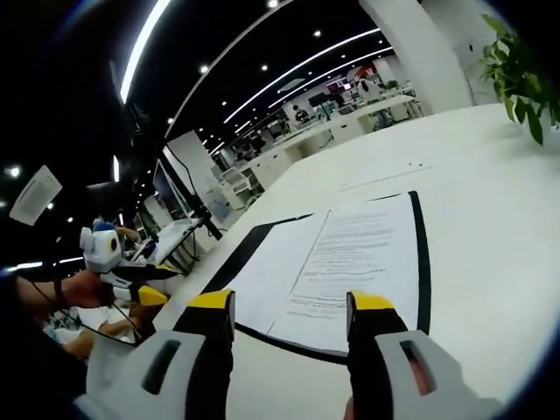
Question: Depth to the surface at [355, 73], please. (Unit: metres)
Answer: 4.7

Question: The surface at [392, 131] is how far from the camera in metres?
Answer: 0.7

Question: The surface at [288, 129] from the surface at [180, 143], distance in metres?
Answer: 3.1

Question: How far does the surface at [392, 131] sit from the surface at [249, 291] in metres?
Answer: 0.9

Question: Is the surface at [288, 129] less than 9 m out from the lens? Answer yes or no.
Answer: yes

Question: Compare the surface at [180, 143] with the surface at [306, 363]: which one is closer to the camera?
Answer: surface at [306, 363]

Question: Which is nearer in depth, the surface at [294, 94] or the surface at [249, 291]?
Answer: surface at [249, 291]

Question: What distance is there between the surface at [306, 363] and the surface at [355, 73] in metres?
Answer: 7.2

